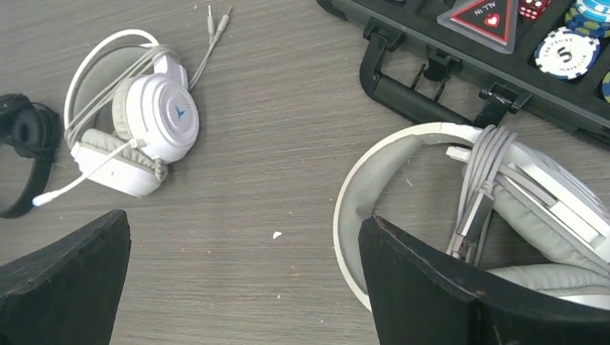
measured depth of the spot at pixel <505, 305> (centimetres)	7.7
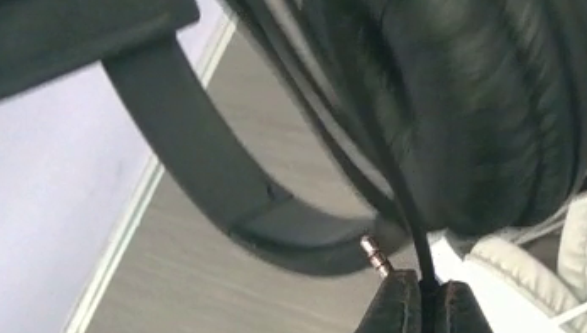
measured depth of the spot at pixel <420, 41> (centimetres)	9.6
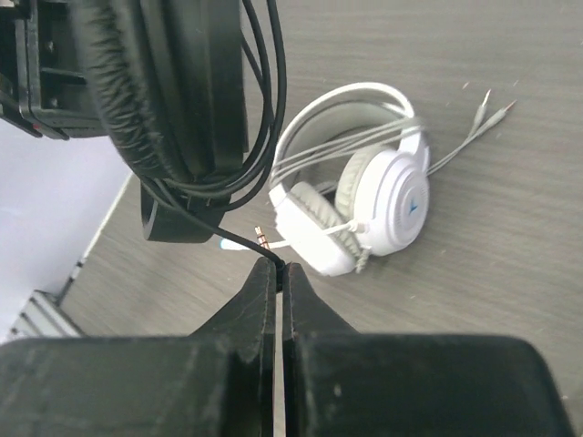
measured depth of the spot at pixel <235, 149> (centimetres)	9.8
